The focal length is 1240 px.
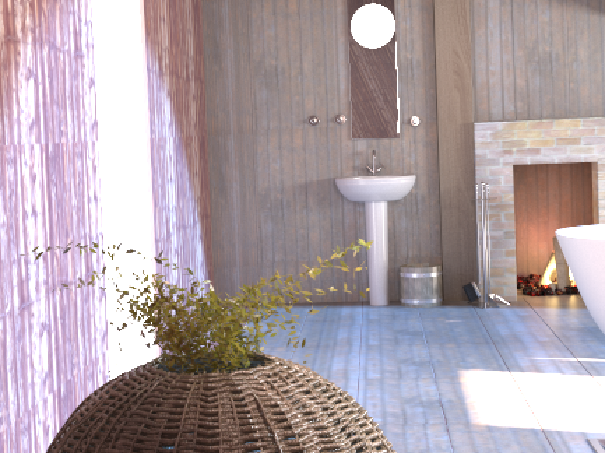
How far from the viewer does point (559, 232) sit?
7.15m

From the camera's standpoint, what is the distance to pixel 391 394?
19.9ft

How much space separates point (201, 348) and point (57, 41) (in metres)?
2.69

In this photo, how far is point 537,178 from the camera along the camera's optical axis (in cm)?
1037

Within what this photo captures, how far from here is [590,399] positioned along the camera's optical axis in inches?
230

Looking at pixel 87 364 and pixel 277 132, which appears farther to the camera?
pixel 277 132

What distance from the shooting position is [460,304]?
9029 millimetres

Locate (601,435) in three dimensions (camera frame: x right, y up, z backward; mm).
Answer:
(1219, -853, -5173)

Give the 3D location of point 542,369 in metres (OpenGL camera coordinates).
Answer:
(1.25, -0.74, -6.56)

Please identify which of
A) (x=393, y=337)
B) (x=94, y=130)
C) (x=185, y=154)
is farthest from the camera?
(x=185, y=154)

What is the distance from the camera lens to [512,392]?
6.04m

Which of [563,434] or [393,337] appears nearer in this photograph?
[563,434]

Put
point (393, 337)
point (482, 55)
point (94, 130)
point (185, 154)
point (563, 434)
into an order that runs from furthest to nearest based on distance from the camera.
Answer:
point (482, 55), point (185, 154), point (393, 337), point (94, 130), point (563, 434)

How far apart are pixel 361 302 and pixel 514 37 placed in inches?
88.5

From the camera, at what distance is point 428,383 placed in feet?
20.7

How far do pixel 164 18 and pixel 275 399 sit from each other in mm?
5271

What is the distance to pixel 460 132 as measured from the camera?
29.9ft

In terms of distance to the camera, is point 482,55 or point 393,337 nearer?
point 393,337

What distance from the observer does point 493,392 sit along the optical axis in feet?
19.9

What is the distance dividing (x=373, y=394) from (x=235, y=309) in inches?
127

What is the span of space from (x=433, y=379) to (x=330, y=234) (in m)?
3.05

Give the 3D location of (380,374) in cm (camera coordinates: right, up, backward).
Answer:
(41, -78, -658)

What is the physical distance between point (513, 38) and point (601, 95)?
2.49ft
